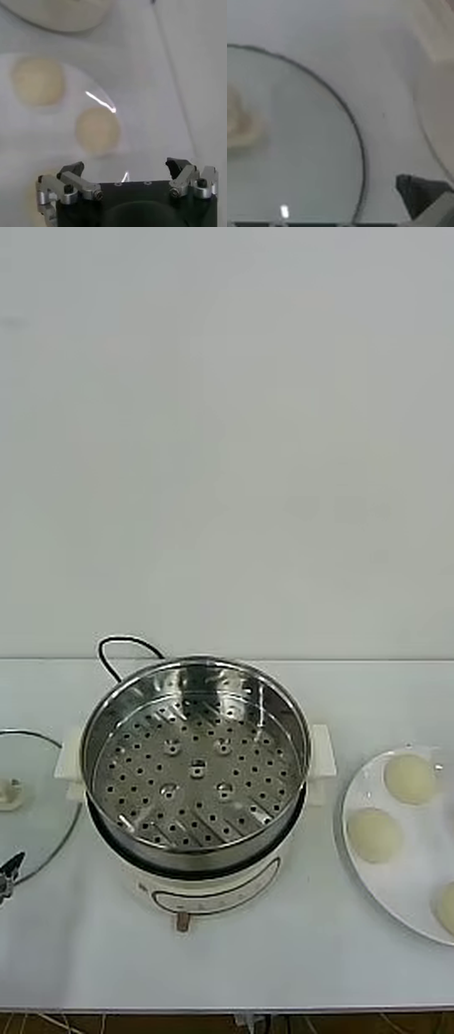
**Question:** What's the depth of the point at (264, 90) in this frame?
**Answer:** 42.0 cm.

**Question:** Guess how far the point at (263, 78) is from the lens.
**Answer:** 42.8 cm.

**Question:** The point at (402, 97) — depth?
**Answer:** 43.8 cm.

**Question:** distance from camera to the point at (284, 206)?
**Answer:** 34.2 cm.

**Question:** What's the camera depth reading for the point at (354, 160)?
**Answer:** 37.6 cm.

